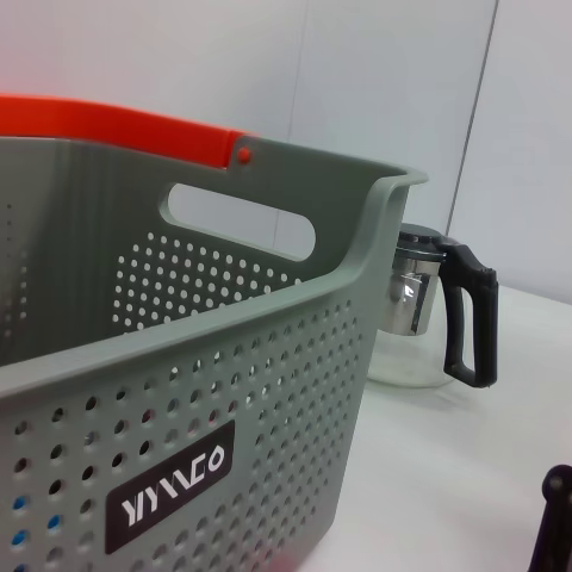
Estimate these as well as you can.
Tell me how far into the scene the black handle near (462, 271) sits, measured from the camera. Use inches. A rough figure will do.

22 in

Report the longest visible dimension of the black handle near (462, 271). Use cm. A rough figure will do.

11 cm

